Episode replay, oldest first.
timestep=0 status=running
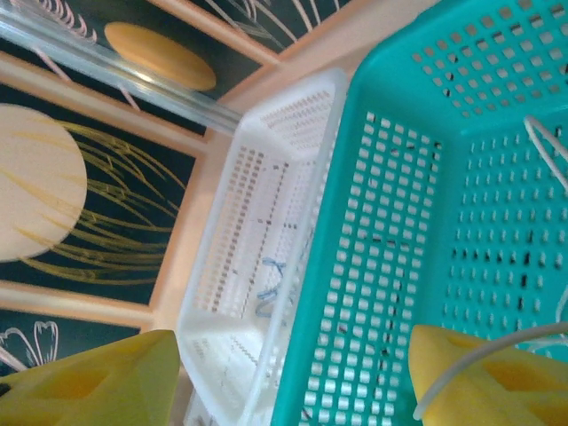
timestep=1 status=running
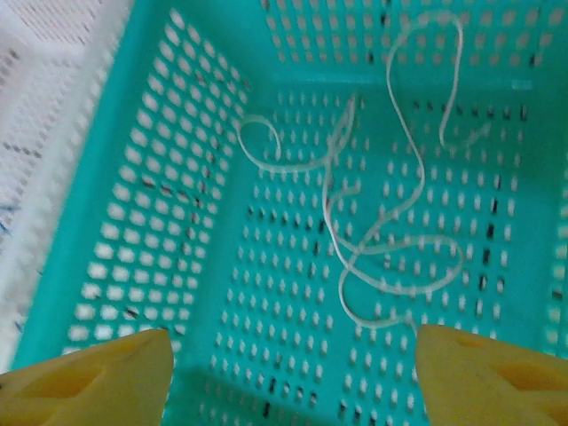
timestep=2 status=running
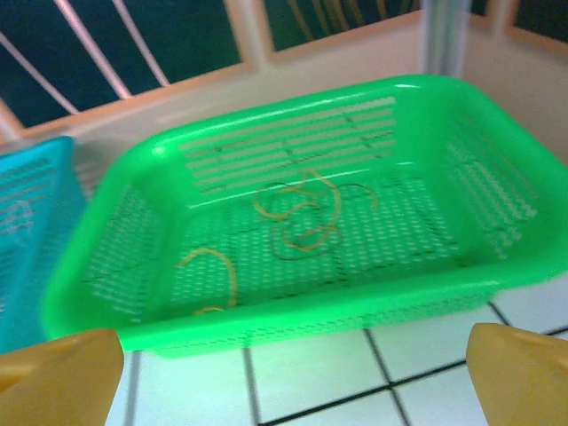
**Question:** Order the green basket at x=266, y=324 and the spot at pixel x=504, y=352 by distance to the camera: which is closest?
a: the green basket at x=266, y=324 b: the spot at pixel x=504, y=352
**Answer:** b

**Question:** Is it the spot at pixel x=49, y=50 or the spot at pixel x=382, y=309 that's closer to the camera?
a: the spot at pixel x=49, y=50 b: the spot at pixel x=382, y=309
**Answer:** b

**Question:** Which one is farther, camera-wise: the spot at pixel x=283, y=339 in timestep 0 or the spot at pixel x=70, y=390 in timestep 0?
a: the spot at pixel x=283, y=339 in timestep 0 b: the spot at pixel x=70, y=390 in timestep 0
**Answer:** a

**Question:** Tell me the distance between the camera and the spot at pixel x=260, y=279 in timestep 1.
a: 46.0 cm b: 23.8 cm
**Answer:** b

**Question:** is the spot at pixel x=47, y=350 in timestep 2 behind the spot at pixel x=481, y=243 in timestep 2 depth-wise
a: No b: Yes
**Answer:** a

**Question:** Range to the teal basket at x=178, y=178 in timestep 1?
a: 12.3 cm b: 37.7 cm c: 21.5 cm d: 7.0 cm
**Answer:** c

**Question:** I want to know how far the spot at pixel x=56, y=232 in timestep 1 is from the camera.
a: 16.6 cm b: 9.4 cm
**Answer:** a

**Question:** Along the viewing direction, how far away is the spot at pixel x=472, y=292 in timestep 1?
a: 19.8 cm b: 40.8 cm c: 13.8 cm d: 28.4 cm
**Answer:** a

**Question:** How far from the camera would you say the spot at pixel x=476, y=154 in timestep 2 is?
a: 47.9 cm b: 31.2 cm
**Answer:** b

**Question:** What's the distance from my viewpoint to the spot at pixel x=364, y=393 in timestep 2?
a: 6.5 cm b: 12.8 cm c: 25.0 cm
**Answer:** c

